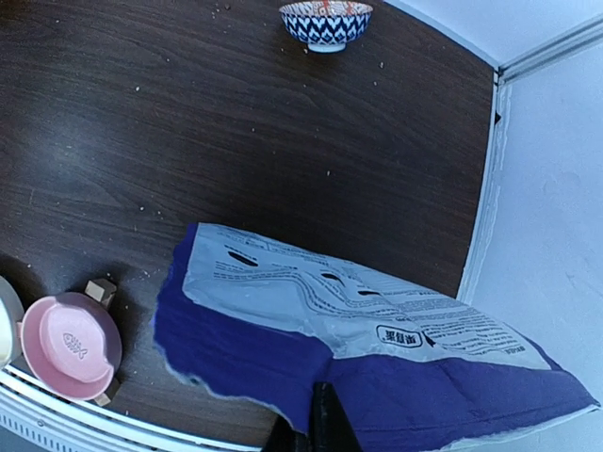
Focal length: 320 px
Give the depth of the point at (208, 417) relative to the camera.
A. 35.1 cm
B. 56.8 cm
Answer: A
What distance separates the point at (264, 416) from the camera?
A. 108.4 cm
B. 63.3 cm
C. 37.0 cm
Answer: C
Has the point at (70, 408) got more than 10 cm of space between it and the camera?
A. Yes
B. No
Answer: A
